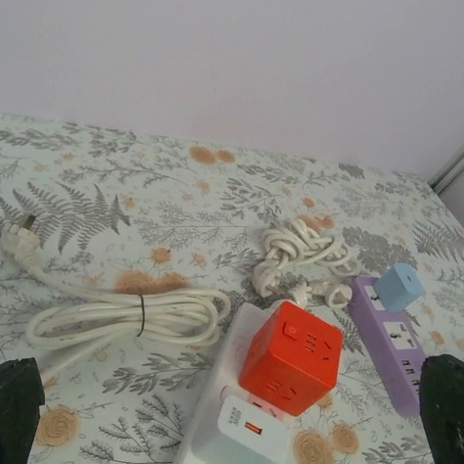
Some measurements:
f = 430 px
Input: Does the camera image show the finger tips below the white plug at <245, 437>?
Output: No.
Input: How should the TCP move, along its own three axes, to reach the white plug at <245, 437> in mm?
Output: Right by 13 millimetres; down by 171 millimetres; forward by 122 millimetres.
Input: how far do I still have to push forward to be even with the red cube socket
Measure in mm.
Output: ~178 millimetres.
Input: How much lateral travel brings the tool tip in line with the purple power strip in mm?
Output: Right by 180 millimetres.
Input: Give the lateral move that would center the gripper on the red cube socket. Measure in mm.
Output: Right by 51 millimetres.
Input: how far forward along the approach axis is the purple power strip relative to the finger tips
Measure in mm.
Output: ~309 millimetres.
